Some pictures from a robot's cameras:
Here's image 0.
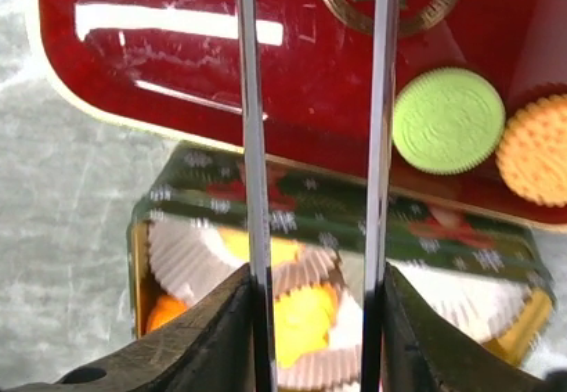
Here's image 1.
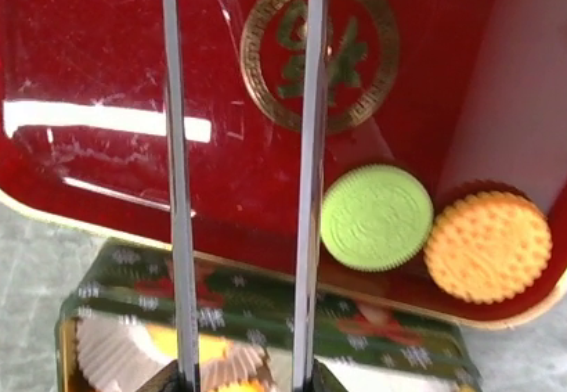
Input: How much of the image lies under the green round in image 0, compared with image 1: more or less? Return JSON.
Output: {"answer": "more"}
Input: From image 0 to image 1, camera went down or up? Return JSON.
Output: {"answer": "up"}
